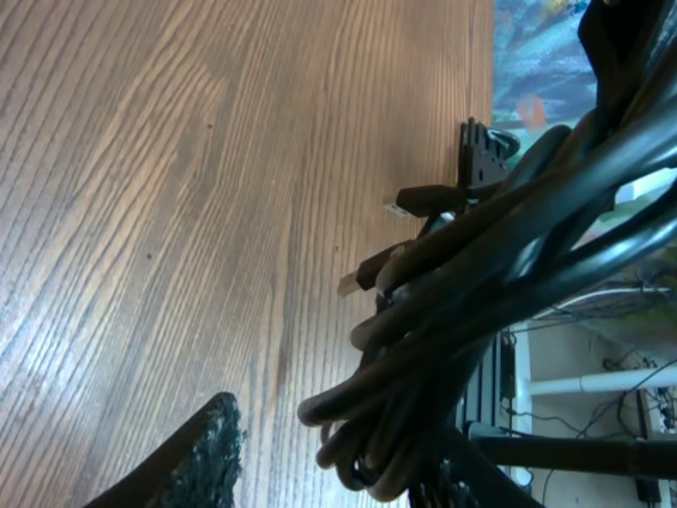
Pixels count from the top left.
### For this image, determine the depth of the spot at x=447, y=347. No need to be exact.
7 centimeters

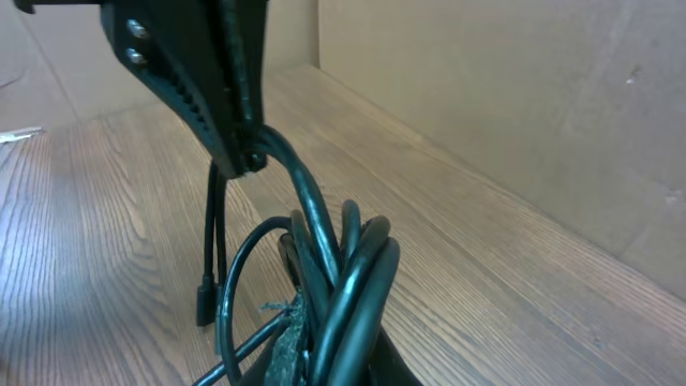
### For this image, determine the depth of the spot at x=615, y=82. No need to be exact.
41 centimeters

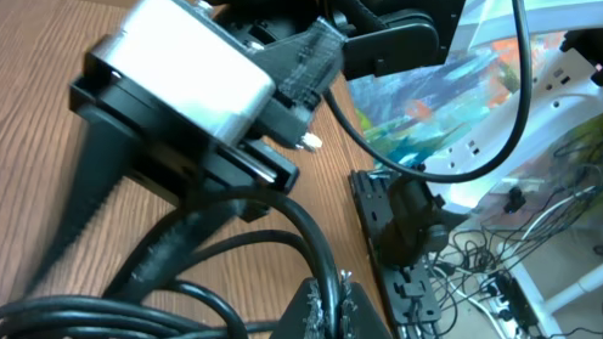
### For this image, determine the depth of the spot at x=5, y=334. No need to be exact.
15 centimeters

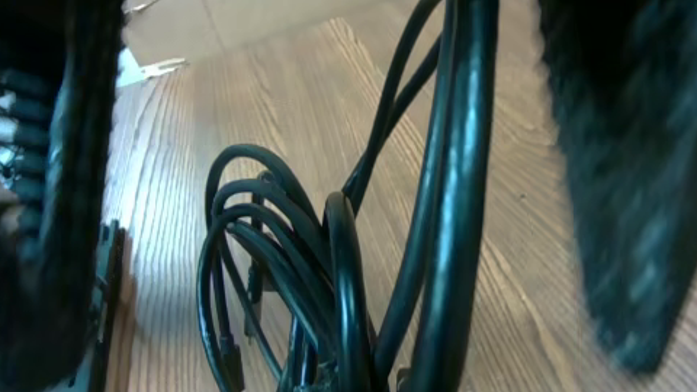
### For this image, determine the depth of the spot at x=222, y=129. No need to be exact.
69 centimeters

